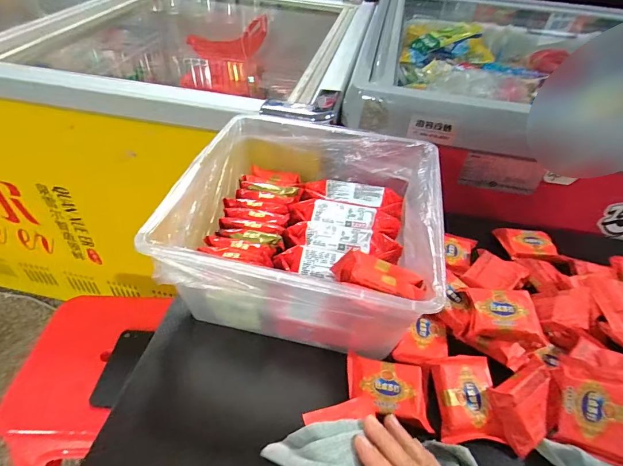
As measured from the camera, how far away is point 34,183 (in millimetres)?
809

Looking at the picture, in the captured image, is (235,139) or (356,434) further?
(235,139)

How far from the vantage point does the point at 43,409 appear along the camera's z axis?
25.74 inches

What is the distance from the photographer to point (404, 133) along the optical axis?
583 mm

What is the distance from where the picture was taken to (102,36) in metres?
1.088

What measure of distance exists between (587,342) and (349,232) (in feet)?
0.986

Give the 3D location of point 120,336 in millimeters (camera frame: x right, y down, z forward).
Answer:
(-370, 200, 729)

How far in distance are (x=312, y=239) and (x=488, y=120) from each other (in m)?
0.498

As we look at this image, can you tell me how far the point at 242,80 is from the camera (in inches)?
72.88

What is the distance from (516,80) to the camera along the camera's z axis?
678 mm

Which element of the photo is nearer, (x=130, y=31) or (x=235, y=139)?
(x=235, y=139)

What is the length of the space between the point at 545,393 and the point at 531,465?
0.231ft

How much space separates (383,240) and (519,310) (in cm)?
17.7

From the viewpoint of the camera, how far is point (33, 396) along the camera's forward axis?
0.657m

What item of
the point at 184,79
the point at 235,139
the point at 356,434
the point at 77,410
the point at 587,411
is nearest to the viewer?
the point at 356,434

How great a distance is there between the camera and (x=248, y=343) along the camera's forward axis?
0.466 metres

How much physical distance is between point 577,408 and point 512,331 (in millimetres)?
88

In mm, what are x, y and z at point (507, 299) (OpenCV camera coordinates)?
(231, 79, 445)

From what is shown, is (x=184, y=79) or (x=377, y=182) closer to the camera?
(x=377, y=182)

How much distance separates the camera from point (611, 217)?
24.78 inches

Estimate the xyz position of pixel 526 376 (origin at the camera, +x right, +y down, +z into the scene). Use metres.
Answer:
(0.223, 0.149, 0.390)

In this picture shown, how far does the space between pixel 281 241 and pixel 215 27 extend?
1.772 meters

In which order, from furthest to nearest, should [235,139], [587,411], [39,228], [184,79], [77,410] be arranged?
[184,79], [39,228], [77,410], [235,139], [587,411]
